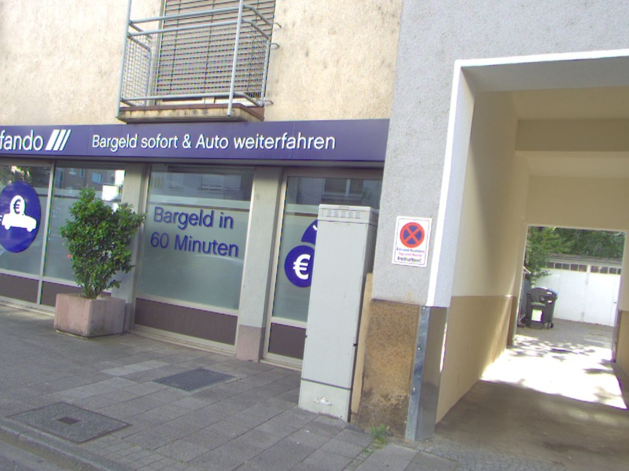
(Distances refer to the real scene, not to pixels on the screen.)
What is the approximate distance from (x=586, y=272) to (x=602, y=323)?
2.41 metres

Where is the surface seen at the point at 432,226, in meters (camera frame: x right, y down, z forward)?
(0.98, -0.07, 4.68)

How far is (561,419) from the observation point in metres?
6.22

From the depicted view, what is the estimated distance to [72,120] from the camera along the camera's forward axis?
27.8 ft

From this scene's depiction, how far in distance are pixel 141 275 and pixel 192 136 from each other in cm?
222

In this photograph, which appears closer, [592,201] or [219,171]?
[219,171]

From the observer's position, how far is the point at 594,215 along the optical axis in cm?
1352

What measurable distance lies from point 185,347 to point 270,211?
2.16m

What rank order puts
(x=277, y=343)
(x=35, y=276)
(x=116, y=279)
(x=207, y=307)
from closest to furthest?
(x=277, y=343)
(x=207, y=307)
(x=116, y=279)
(x=35, y=276)

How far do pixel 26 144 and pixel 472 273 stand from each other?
6.78 m

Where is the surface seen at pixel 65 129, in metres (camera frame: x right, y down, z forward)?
(-3.69, -1.51, 7.84)

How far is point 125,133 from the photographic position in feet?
24.1

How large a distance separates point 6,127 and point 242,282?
5.43 meters

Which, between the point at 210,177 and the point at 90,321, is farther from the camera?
the point at 210,177

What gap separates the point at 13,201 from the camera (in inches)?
354

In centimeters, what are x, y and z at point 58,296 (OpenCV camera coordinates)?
(-414, 93, 838)

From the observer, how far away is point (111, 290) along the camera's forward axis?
7.65m

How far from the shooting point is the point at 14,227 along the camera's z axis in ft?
29.4

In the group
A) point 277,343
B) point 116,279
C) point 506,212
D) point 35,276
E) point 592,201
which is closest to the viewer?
point 277,343

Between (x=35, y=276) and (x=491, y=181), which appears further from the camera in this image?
(x=35, y=276)

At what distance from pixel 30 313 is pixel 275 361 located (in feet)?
14.6

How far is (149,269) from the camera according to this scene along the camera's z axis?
796 centimetres

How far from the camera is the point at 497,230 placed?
8.40 metres
